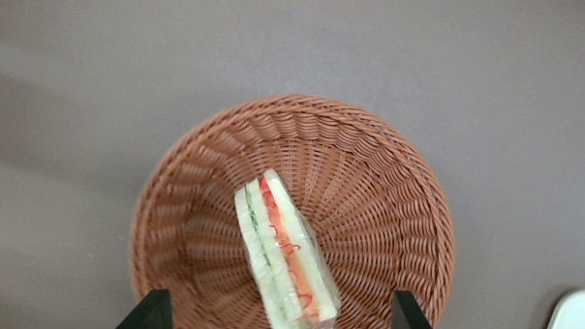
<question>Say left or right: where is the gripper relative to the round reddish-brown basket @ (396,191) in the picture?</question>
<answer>Left</answer>
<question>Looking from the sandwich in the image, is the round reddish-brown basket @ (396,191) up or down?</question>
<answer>Up</answer>
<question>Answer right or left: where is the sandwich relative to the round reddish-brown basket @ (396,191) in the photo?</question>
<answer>Left</answer>
